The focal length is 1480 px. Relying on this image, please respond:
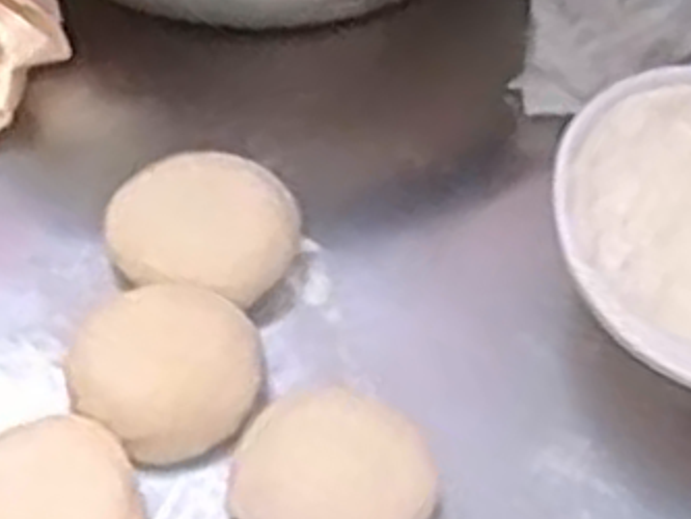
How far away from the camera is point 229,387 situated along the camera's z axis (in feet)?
1.68

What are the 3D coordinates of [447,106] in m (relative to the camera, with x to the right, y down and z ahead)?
(0.043, -0.065, 0.625)

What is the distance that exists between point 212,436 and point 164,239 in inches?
3.07

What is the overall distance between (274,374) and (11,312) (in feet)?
0.33

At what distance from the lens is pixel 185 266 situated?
543mm

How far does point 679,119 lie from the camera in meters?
0.55

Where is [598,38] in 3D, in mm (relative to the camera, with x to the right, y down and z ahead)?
(104, -91, 600)

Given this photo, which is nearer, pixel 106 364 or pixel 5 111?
pixel 106 364

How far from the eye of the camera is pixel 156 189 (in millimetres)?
553

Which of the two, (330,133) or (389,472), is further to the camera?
(330,133)

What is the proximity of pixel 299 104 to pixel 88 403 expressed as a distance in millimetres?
178

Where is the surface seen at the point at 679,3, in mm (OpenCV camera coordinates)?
(142, -109, 619)

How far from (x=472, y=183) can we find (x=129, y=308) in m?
0.15

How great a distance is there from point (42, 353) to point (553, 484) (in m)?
0.19

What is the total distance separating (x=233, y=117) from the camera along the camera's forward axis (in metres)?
0.63

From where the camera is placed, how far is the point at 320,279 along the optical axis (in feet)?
1.84

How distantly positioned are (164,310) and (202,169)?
5.6cm

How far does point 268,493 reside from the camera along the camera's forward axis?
0.49m

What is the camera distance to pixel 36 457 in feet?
1.63

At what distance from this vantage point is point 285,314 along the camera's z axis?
559mm
